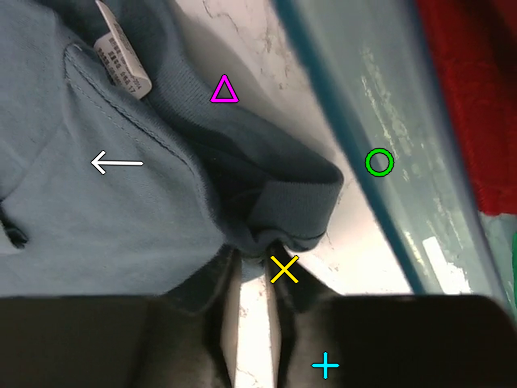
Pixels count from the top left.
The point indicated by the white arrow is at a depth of 132 mm.
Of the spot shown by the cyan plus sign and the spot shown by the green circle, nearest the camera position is the spot shown by the cyan plus sign.
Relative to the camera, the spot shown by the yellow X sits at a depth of 97 mm.
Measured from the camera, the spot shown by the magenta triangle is 117 mm away.
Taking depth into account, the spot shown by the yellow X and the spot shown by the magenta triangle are 69 mm apart.
